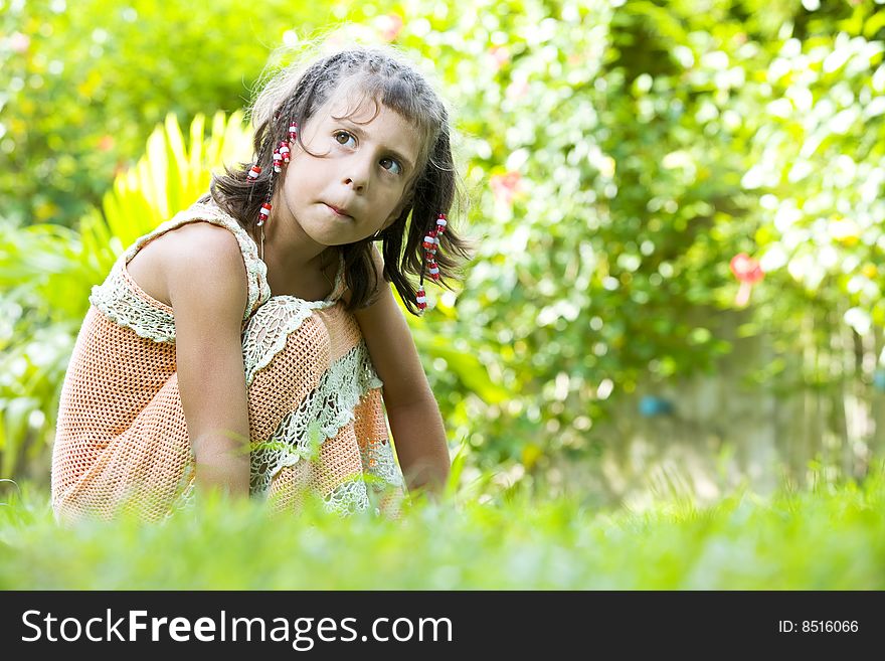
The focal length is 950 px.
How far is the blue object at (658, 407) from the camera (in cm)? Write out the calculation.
Edges: (637, 406), (674, 406)
Physical span ≈ 16.9 cm
Apparent span = 674 - 637 = 37 px
Distance from the camera = focal length * physical span / apparent span = 950 * 16.9 / 37 = 433.9 cm
